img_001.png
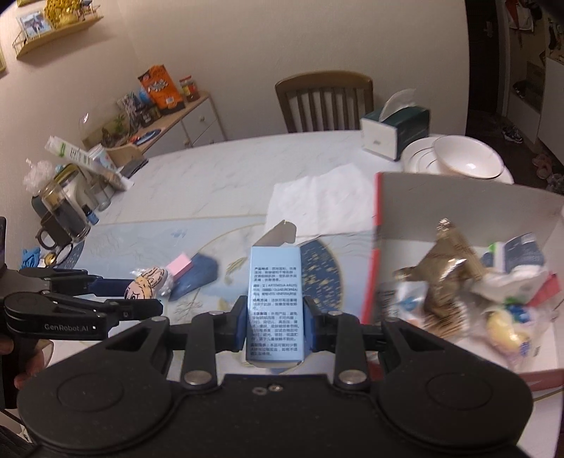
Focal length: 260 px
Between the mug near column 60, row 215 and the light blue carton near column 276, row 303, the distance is 69.2 centimeters.
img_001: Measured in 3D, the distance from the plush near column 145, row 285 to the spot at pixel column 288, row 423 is 22.1 centimeters.
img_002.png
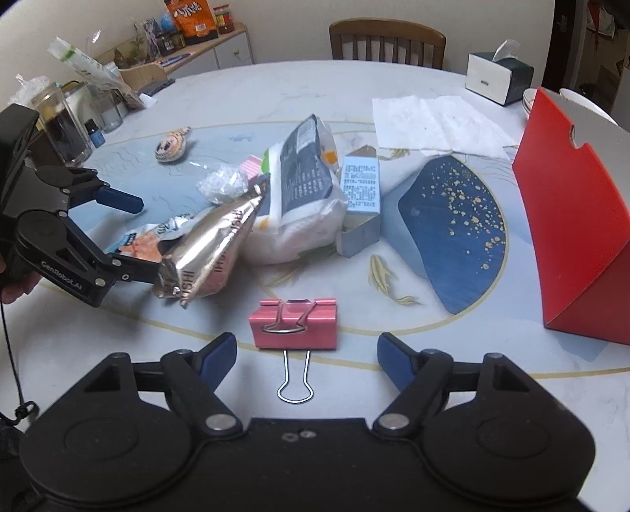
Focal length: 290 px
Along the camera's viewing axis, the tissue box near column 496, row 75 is 33.5 centimeters out.
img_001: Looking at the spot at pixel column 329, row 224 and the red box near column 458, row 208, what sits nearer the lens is the red box near column 458, row 208.
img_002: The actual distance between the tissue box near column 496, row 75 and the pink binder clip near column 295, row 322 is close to 50.9 centimeters.
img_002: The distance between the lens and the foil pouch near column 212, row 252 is 16.9 centimeters.
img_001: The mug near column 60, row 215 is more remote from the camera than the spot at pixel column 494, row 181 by 29.8 centimeters.
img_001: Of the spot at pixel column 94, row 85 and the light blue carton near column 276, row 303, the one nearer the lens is the light blue carton near column 276, row 303.
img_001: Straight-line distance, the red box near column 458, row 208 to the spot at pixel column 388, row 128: 23.1 centimeters.
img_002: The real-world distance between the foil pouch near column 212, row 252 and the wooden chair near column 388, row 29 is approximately 116.8 centimeters.
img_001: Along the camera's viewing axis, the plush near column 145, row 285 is 22.4 centimeters out.
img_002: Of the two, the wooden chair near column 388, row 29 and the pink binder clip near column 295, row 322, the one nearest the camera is the pink binder clip.
